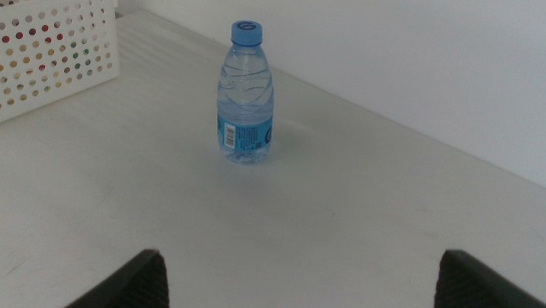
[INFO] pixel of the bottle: (245, 92)
